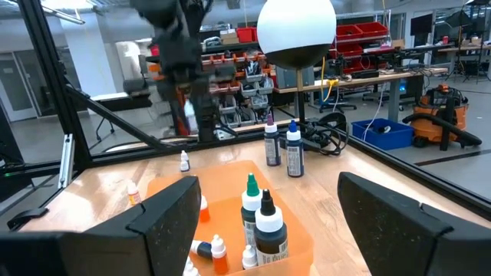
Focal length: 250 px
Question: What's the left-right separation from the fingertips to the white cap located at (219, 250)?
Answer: 4.3 cm to the left, more or less.

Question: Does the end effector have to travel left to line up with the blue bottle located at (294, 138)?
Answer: no

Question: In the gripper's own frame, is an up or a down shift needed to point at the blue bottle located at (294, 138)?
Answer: In the gripper's own frame, the vertical direction toward the blue bottle located at (294, 138) is down.

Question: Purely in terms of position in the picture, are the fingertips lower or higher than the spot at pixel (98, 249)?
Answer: The fingertips are higher in the picture.

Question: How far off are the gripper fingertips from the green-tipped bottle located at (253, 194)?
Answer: The gap is 17.6 cm.

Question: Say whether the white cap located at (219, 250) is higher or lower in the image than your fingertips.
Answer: The white cap located at (219, 250) is lower in the image.

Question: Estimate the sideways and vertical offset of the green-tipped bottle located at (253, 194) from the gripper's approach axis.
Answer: Shift 0.3 cm to the left and 10.1 cm down.

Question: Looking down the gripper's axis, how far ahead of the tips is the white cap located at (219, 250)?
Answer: 13.3 cm forward.

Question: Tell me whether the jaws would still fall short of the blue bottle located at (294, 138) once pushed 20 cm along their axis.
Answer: yes

